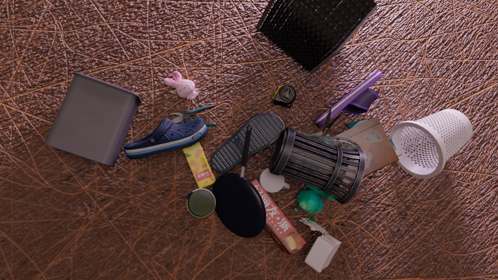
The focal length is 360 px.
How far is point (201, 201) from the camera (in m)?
0.94
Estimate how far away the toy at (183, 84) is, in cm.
111.8
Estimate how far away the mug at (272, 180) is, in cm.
109.2
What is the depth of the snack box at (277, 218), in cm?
106.1
